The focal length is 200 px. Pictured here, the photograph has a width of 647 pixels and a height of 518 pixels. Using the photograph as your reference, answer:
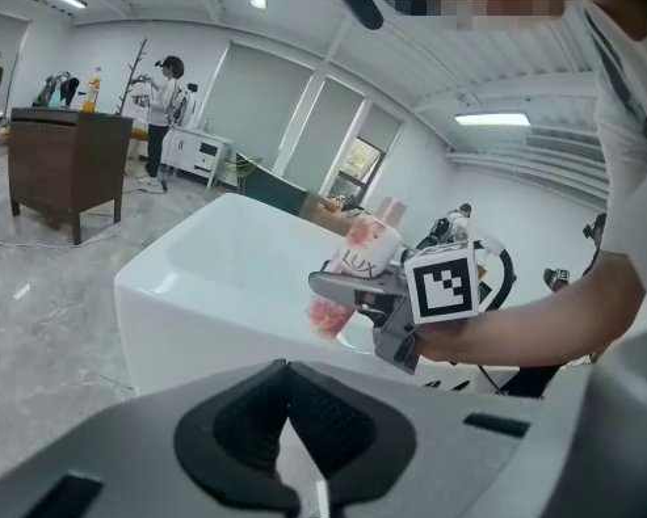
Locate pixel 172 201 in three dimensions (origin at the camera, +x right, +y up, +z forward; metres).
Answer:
(-1.666, 0.680, 1.781)

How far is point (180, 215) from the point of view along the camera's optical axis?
5.237 feet

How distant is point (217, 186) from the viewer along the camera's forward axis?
3.108 metres

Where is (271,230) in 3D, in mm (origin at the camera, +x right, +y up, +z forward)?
(-240, 136, 884)

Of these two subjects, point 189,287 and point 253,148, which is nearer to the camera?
point 189,287

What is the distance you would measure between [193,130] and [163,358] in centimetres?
352.4

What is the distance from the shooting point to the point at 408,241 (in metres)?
4.681

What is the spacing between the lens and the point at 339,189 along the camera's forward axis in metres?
4.114

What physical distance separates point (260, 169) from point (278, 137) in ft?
3.525

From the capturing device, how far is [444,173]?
411.9cm

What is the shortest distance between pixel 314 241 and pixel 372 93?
393.1 centimetres

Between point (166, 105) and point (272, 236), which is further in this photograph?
point (166, 105)

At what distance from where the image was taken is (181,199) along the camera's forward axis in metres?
1.916

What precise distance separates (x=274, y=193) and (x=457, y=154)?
379.9 cm

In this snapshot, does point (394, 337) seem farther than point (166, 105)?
No

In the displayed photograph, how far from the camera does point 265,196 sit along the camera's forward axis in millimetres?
2985

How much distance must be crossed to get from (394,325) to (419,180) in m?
4.717

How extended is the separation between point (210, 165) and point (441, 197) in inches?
191.48

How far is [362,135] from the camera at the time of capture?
362.5 cm

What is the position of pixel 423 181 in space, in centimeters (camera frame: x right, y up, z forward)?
(222.7, 168.9, 411.7)

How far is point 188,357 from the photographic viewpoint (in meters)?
0.239

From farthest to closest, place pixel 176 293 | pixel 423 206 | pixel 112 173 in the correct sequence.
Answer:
pixel 423 206
pixel 112 173
pixel 176 293

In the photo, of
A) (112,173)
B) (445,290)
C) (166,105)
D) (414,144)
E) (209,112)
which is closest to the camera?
(445,290)
